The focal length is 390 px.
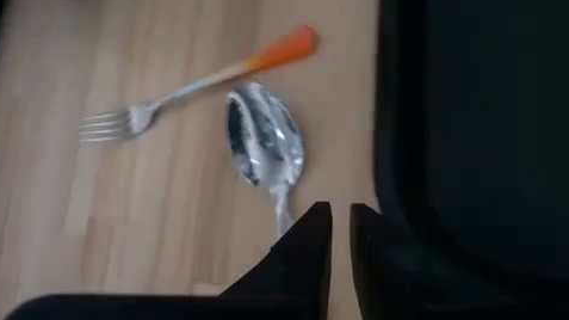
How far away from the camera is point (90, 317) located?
3.5 centimetres

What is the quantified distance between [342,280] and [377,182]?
0.056 m

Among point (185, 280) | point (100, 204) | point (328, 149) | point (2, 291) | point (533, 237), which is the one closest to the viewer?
point (533, 237)

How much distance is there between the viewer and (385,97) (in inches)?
7.13

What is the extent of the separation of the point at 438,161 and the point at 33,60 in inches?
13.36

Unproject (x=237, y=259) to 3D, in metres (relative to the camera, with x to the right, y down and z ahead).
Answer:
(-0.026, 0.057, 0.222)

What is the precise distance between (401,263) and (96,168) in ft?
0.869

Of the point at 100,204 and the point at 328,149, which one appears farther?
the point at 100,204

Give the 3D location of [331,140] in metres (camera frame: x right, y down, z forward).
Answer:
(0.026, -0.011, 0.210)

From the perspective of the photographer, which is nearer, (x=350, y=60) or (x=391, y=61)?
(x=391, y=61)

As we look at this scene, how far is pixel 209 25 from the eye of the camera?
0.863 ft

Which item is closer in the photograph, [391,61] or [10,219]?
[391,61]

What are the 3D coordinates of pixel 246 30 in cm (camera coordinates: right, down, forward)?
(-2.4, -8.3, 24.9)

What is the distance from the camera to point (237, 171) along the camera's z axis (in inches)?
9.14

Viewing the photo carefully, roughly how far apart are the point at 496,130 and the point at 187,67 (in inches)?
7.62

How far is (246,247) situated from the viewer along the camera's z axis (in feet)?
0.725

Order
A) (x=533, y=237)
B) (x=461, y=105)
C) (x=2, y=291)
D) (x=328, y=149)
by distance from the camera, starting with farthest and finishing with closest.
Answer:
(x=2, y=291) > (x=328, y=149) > (x=461, y=105) > (x=533, y=237)

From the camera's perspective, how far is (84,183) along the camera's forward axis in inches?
11.28

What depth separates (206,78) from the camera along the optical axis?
253 millimetres

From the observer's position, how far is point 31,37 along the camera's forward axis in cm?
34.9

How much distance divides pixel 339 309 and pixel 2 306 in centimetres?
26.1

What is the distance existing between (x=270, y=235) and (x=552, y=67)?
0.163 metres

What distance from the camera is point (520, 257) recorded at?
0.160m
